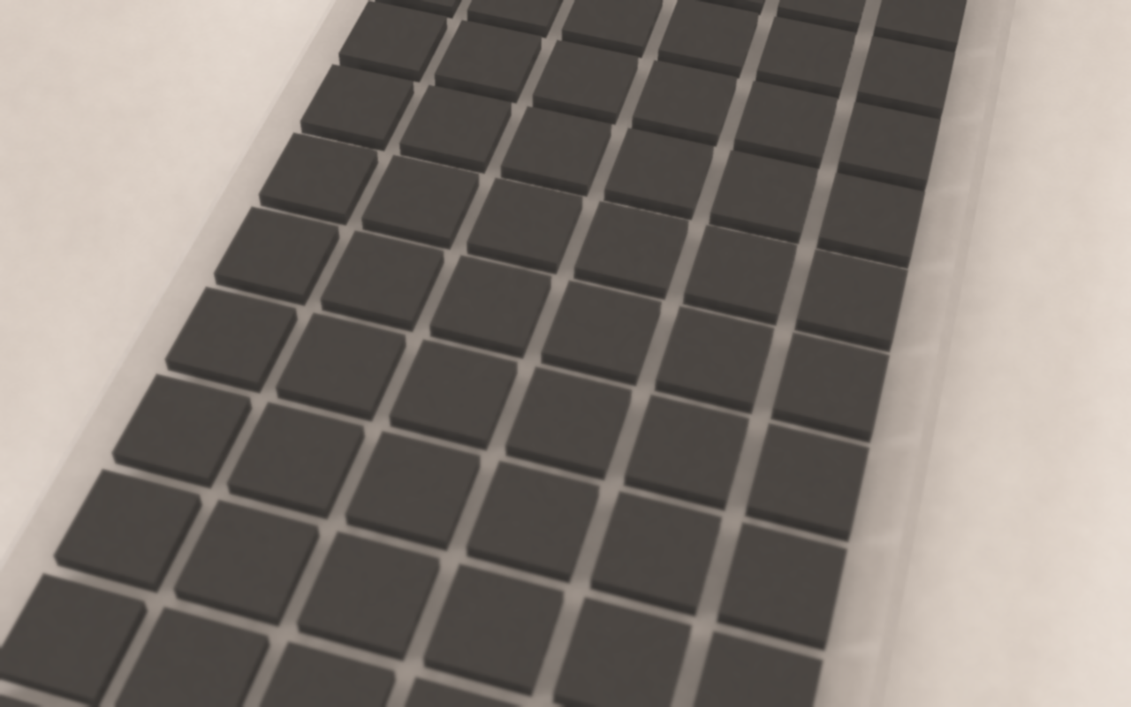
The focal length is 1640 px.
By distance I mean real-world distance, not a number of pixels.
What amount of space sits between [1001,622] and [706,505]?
5.0 cm

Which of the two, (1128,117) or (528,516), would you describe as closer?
(528,516)

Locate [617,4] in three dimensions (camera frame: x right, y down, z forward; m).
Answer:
(0.010, -0.067, 0.317)

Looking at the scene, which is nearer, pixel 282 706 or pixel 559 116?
pixel 282 706

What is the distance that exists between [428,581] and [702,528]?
0.04 metres

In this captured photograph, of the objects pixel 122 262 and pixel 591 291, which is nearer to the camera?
pixel 591 291

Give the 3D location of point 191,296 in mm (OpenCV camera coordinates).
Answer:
(-62, -10, 273)

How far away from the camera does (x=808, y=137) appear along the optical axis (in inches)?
11.61

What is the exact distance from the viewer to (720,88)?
0.30 metres

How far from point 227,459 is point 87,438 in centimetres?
2.3

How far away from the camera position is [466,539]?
245mm

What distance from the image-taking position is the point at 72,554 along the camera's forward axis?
23.9 cm

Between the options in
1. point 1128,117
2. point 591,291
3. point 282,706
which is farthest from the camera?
point 1128,117

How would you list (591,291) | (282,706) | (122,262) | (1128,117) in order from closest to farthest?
(282,706), (591,291), (122,262), (1128,117)

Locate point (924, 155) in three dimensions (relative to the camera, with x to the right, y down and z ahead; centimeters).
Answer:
(6.4, -3.5, 29.3)

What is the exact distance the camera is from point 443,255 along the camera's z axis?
0.909 feet

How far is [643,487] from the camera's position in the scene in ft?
0.82

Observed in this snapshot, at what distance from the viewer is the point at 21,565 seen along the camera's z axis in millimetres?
241

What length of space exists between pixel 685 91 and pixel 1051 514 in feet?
0.33

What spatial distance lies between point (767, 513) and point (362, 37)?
0.412ft

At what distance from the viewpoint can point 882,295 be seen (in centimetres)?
27.2

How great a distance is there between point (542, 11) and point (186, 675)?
149 millimetres

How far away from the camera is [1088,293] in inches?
11.63
